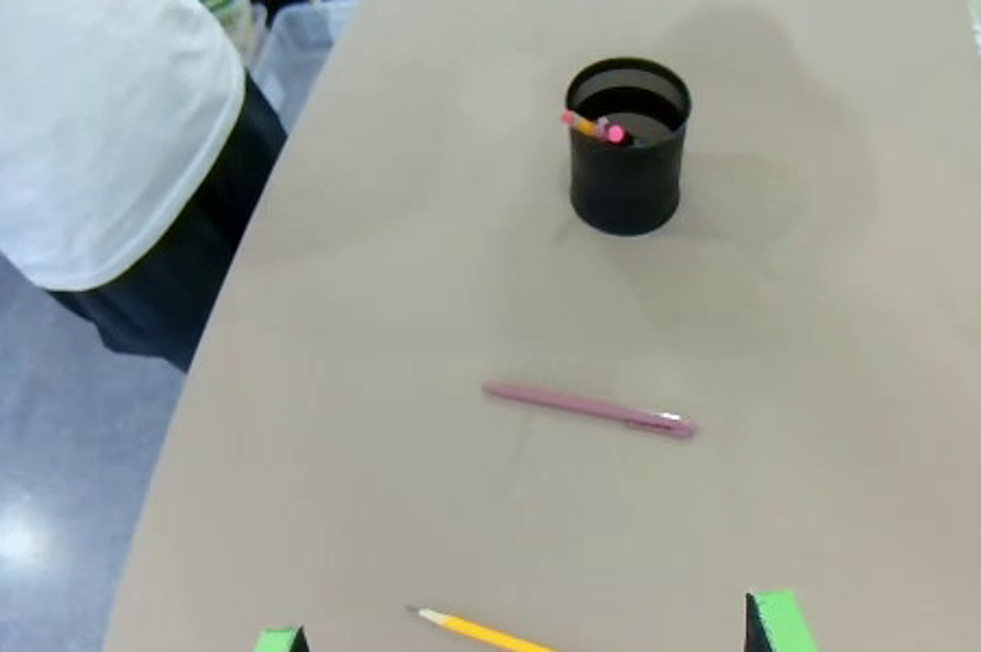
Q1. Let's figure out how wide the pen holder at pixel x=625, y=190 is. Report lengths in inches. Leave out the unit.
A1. 2.8

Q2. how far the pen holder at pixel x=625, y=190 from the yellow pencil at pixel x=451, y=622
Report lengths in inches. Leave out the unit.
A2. 11.9

